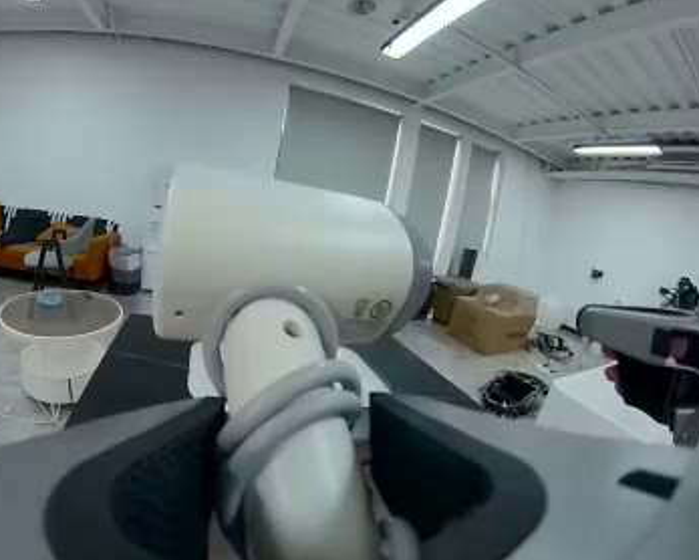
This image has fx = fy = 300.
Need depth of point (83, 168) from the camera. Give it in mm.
Depth: 2179 mm.
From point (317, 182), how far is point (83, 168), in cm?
I'd say 255.2 cm.
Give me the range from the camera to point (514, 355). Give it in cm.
It's about 314.0 cm away.
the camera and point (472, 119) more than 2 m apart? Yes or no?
yes
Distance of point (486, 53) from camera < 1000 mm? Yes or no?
no
